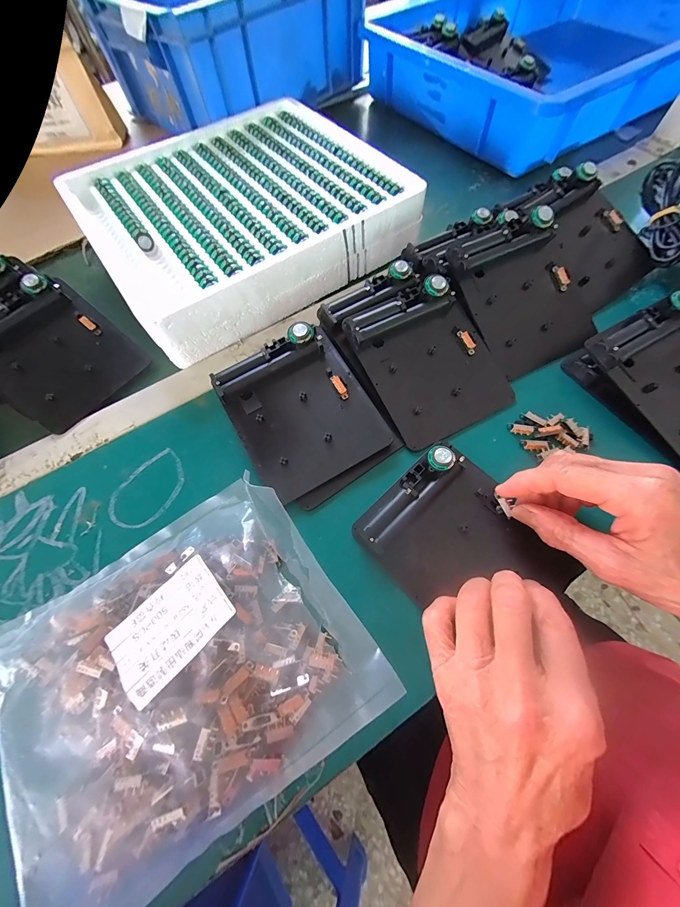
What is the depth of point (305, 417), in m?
0.252
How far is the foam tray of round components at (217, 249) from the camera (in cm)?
36.4
